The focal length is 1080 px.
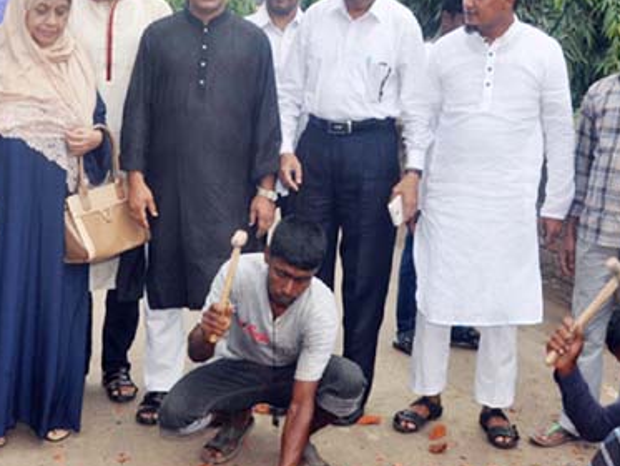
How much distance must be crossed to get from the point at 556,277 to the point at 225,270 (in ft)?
13.4

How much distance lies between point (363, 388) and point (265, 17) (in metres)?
3.29

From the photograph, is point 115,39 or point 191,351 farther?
point 115,39

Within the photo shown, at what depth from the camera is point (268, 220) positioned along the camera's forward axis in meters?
4.59

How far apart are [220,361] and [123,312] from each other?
87 cm

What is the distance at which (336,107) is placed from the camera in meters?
4.69

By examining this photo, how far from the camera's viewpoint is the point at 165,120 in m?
4.47

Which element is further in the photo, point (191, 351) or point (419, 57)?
point (419, 57)

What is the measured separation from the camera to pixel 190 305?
454 cm

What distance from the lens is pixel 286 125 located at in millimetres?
4859

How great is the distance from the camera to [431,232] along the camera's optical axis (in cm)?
469

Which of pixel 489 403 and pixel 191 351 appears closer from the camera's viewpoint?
pixel 191 351

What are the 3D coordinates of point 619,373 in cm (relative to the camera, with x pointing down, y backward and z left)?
(73, -570, -160)

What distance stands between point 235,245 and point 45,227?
2.73 feet

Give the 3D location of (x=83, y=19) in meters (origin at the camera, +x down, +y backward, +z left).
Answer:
(-0.93, -4.65, 0.98)

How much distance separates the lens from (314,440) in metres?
4.50

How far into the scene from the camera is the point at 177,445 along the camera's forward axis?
437cm

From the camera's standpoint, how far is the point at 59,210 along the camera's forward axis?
4.21 meters

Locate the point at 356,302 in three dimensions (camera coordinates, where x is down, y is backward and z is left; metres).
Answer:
(0.31, -4.78, -0.20)

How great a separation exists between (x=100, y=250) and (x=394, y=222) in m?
1.28

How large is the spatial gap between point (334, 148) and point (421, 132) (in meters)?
0.38
